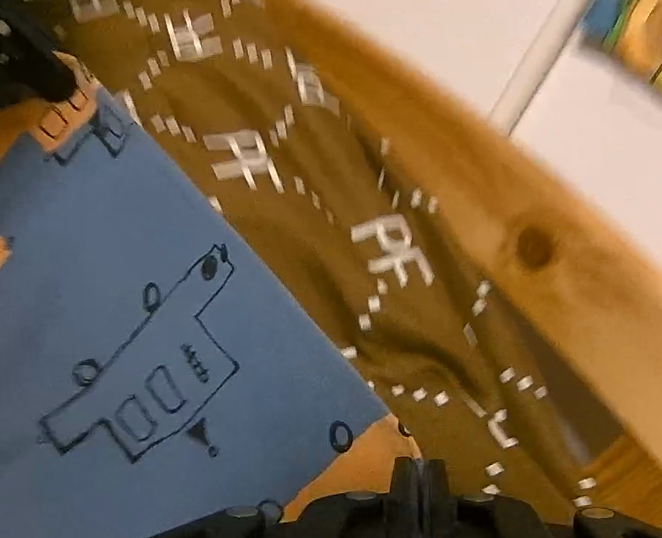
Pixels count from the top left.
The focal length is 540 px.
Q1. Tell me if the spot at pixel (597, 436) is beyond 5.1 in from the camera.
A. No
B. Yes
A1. B. Yes

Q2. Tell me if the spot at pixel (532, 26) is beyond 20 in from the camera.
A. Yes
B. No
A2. B. No

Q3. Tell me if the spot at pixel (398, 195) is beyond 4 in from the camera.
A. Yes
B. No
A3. A. Yes

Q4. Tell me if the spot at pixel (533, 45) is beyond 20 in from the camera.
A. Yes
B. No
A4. B. No

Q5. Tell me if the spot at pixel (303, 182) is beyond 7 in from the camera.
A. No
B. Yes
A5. B. Yes

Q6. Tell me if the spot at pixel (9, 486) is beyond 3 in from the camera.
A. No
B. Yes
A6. B. Yes

